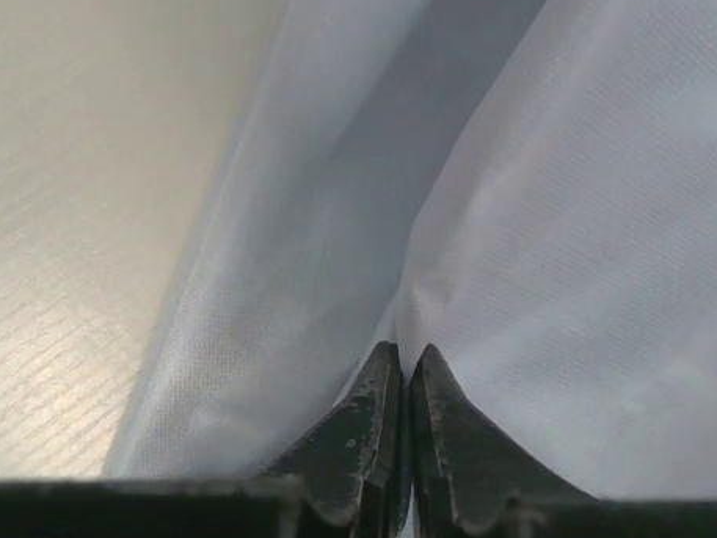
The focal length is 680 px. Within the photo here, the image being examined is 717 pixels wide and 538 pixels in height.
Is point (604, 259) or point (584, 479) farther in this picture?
point (584, 479)

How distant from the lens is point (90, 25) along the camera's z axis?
0.139 metres

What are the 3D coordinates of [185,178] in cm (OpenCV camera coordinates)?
(-3.7, -2.0, 15.0)

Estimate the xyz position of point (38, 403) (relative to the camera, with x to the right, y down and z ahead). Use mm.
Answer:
(-71, 30, 156)

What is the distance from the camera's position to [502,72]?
153mm

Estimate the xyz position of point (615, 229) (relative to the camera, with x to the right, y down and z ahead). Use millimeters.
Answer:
(65, -10, 166)

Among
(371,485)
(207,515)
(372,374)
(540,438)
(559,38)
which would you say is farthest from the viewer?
(540,438)

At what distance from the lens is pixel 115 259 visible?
151 millimetres

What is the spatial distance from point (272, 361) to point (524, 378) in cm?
6.6

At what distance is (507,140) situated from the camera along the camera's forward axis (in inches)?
6.16

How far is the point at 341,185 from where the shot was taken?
15.5 cm

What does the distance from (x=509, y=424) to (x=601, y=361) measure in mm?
30

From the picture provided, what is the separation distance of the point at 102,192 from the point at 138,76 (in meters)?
0.025

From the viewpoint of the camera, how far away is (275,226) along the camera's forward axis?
155mm

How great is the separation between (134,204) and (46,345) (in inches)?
1.46

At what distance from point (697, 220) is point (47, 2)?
0.157 meters

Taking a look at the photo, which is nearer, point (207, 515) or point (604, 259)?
point (207, 515)

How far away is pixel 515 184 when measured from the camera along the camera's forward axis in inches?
6.25

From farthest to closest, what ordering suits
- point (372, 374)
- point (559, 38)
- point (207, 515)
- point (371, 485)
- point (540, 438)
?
point (540, 438) → point (559, 38) → point (372, 374) → point (371, 485) → point (207, 515)

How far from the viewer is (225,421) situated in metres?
0.165

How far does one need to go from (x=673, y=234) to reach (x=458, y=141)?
6.3cm

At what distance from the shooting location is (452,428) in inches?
3.61
